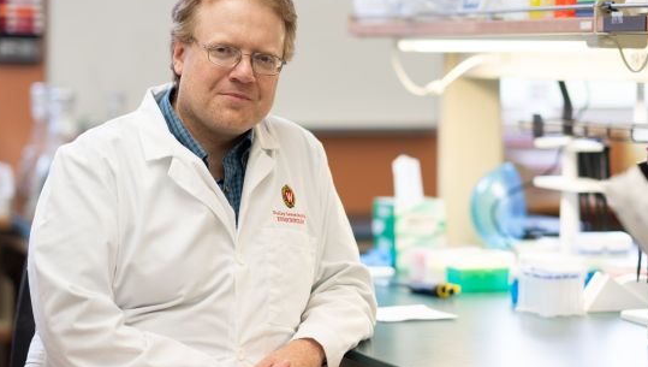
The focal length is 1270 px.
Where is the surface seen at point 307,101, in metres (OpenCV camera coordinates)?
(-0.06, -0.30, 4.72)

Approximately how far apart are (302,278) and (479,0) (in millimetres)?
930

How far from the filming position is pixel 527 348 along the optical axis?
7.41 ft

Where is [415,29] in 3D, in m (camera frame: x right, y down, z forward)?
(0.22, -0.37, 3.01)

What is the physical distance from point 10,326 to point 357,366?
2103mm

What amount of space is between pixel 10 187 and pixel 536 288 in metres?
2.07

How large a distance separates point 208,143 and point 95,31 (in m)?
2.19

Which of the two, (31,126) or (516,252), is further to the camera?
(31,126)

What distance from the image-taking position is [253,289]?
7.15 feet

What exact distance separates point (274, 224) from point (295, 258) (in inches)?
2.8

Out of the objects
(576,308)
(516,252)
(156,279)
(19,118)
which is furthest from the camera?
(19,118)

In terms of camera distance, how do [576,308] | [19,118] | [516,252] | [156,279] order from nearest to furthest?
1. [156,279]
2. [576,308]
3. [516,252]
4. [19,118]

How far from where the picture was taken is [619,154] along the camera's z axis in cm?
297

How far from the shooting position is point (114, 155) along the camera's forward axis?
85.0 inches

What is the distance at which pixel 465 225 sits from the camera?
3.34 meters

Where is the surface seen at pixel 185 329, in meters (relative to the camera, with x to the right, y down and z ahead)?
(-0.23, 0.24, 2.12)

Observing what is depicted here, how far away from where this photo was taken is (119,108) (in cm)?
431

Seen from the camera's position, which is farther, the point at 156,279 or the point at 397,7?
the point at 397,7

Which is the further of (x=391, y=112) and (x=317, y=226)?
(x=391, y=112)

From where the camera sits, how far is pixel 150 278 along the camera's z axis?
210 cm

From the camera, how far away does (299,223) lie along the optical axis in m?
2.30

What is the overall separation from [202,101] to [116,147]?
0.17 metres

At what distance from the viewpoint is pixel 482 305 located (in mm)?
2667
